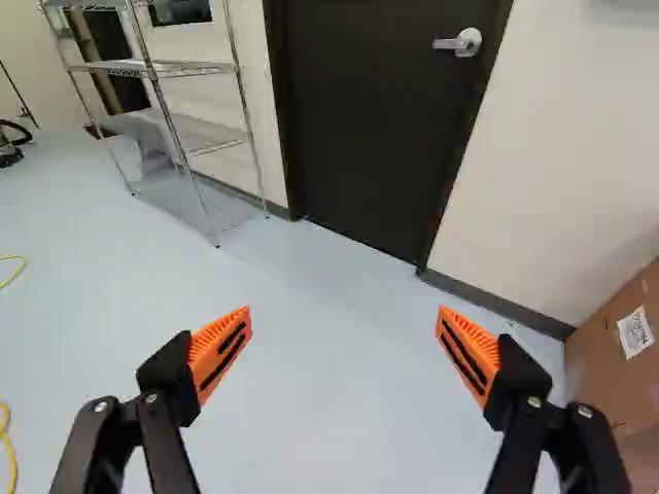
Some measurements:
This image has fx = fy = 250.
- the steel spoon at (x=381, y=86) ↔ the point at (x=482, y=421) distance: not in this picture
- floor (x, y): (x=330, y=390)
